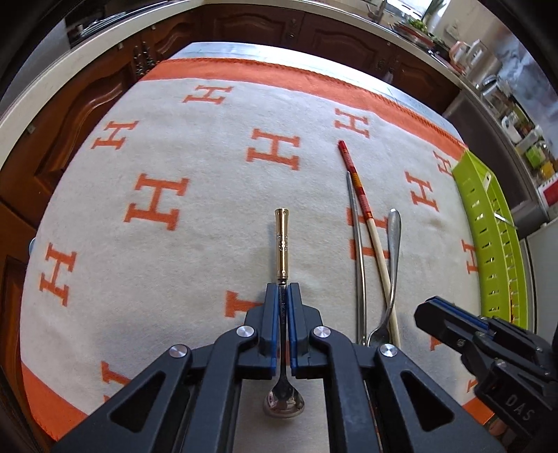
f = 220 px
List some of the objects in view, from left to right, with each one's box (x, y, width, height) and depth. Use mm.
- white orange tablecloth: [21, 58, 459, 395], 133 mm
- silver metal spoon: [367, 209, 34, 138], 133 mm

